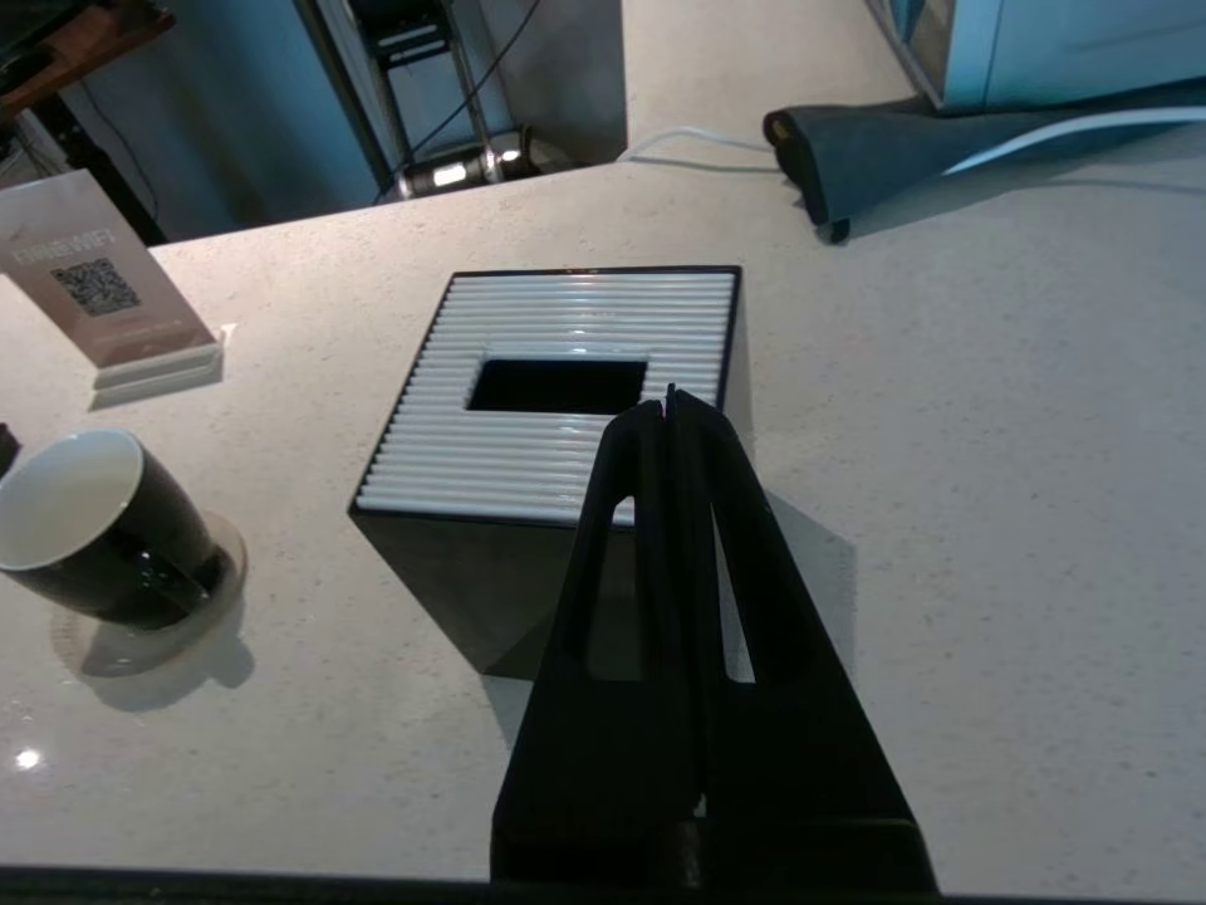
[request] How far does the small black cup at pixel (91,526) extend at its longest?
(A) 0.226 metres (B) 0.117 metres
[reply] B
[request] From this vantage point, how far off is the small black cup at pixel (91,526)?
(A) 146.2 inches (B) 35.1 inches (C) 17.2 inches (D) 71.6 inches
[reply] C
